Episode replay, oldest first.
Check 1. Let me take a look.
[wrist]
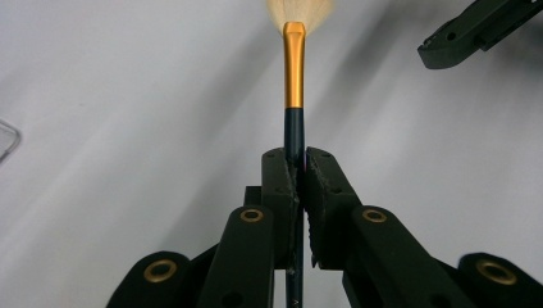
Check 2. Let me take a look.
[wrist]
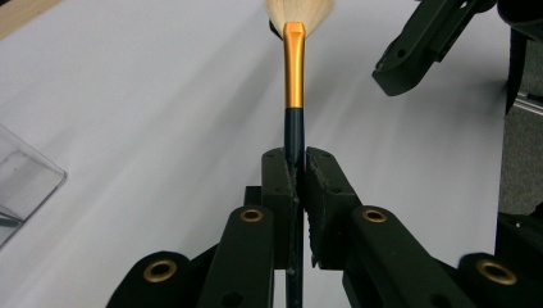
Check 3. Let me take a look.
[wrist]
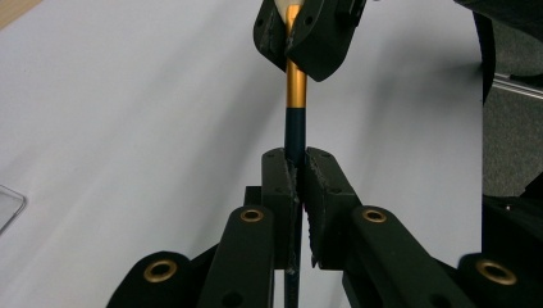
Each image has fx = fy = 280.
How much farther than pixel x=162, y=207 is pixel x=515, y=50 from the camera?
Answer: 96 centimeters
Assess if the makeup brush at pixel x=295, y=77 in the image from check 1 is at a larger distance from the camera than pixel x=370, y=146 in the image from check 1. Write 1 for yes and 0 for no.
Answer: 0
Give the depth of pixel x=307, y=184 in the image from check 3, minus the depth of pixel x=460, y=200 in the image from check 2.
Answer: -13 centimeters
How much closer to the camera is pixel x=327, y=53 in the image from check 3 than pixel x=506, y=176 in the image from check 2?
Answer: 86 centimeters
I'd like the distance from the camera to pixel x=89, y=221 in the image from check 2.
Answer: 20 centimeters
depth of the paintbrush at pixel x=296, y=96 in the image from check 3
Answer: 9 centimeters
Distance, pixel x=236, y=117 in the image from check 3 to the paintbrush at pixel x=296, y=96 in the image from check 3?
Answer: 16 centimeters
